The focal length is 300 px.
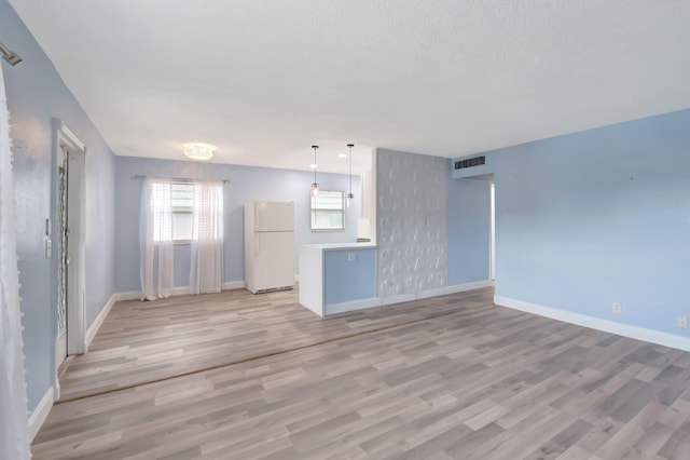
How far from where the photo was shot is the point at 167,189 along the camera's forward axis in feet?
18.1

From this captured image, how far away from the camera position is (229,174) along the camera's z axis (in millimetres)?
6035

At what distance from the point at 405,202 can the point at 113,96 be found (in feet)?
13.0

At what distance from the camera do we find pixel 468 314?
4320 millimetres

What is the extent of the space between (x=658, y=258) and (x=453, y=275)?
9.09 ft

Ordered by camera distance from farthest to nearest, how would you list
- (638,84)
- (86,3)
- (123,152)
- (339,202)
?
(339,202) → (123,152) → (638,84) → (86,3)

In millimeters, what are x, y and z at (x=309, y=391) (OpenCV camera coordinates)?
(-275, 1267, 2381)

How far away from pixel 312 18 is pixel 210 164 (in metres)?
4.78

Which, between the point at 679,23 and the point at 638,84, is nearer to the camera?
the point at 679,23

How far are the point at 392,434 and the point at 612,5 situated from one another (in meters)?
2.76

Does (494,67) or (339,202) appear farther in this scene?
(339,202)

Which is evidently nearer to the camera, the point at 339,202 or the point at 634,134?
the point at 634,134

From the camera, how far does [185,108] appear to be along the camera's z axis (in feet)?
10.2

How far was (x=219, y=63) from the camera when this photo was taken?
224 cm

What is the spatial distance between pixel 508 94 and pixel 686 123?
6.64ft

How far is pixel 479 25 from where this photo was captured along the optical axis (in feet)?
5.88

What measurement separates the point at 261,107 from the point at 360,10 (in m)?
1.67

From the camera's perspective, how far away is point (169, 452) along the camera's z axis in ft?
5.71

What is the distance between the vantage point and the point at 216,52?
2096mm

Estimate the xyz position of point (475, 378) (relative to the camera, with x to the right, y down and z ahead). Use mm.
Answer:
(1111, 1258, 2570)

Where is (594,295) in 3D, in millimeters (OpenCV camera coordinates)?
(3095, 809, 3756)

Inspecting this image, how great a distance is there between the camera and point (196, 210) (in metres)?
5.67

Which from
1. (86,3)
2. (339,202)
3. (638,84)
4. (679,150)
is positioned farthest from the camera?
(339,202)
